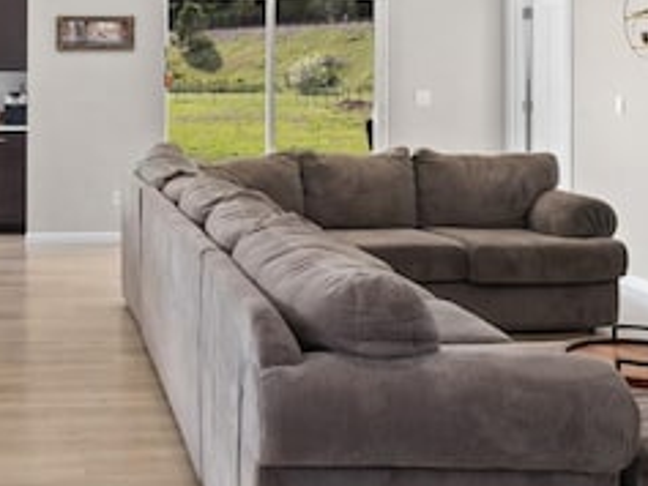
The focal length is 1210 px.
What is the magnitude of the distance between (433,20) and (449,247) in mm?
4142

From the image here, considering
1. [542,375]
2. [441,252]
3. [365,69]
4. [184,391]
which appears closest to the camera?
[542,375]

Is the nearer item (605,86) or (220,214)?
(220,214)

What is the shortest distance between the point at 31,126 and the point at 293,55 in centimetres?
222

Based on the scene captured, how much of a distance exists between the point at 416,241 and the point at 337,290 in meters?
3.62

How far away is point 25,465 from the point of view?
403cm

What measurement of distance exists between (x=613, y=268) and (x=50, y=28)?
4.97m

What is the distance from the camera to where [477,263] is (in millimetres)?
6319

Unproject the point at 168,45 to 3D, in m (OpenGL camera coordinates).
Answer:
(-1.24, 1.59, -9.58)

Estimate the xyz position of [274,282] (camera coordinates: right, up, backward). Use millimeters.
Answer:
(-130, -101, -3152)

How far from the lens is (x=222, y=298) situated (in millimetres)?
3192

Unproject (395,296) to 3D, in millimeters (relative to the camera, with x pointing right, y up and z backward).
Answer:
(155, -118, -2809)

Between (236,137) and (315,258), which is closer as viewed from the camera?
(315,258)

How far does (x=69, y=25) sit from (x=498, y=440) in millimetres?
7356

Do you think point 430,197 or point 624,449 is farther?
point 430,197

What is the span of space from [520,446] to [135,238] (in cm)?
376

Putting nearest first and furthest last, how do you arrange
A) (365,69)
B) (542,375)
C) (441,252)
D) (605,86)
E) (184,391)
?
1. (542,375)
2. (184,391)
3. (441,252)
4. (605,86)
5. (365,69)

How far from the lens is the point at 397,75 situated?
32.9ft

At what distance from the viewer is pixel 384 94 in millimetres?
10049

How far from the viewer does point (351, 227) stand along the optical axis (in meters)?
6.93

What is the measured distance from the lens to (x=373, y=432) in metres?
2.73

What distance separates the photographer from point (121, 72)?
954 cm

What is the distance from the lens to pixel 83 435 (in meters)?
4.40
